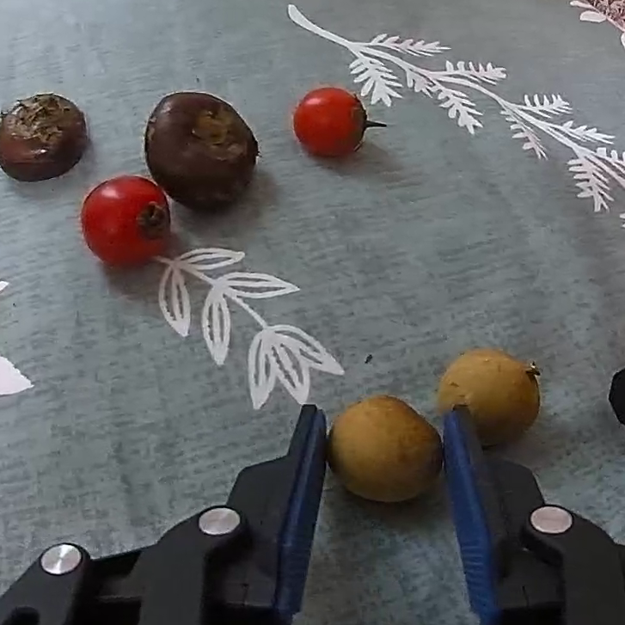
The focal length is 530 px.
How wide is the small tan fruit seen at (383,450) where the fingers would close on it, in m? 0.027 metres
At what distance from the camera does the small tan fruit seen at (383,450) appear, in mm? 114 millimetres
